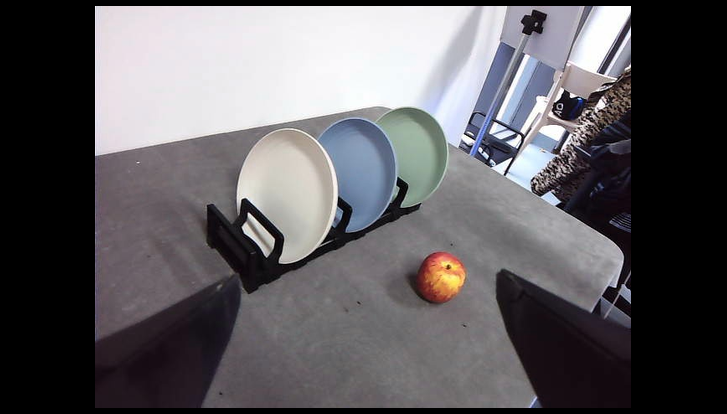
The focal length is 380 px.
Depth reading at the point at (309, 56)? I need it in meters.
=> 0.918 metres
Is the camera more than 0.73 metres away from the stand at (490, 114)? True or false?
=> True
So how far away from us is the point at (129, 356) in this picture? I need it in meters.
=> 0.062 metres
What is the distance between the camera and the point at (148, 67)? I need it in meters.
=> 0.674 metres
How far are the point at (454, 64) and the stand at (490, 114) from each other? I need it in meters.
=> 0.225 metres
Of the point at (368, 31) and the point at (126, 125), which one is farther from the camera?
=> The point at (368, 31)
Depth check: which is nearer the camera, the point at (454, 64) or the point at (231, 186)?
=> The point at (231, 186)
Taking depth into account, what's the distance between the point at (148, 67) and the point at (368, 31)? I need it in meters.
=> 0.554 metres
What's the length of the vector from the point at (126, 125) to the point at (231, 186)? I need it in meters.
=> 0.221 metres
